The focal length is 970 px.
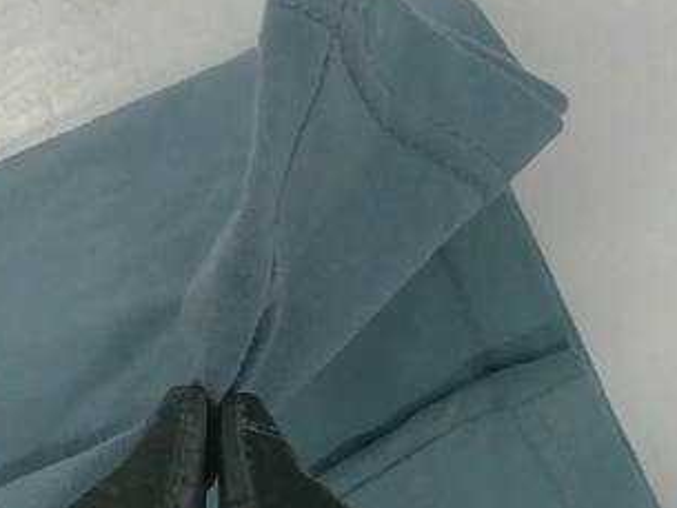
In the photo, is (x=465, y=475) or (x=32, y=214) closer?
(x=32, y=214)

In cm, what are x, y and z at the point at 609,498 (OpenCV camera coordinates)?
(7.4, 6.7, 27.2)

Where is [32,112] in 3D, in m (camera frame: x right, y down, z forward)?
(-0.075, -0.035, 0.230)

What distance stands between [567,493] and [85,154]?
0.517ft

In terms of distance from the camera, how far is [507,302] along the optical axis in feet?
0.862

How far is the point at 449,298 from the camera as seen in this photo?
0.259 metres

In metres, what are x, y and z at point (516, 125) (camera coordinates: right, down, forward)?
(0.038, -0.028, 0.219)

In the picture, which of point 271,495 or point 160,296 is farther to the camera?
point 160,296

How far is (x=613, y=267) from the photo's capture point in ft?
0.889

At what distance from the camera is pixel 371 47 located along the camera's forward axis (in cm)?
20.3

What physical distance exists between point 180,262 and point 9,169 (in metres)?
0.048

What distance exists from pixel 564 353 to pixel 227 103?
113 mm

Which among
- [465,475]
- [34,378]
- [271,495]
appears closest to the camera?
[271,495]

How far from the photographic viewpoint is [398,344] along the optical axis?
0.256 m

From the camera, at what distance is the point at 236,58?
24.0 centimetres

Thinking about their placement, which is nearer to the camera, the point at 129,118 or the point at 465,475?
the point at 129,118

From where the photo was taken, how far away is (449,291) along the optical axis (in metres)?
0.258

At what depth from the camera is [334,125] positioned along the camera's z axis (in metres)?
0.199

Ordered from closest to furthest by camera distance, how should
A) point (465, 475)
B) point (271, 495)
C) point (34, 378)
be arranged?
point (271, 495), point (34, 378), point (465, 475)

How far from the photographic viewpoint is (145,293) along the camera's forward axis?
0.759 feet

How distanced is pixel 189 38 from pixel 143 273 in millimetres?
59

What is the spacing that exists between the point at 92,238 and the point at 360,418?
0.277 ft
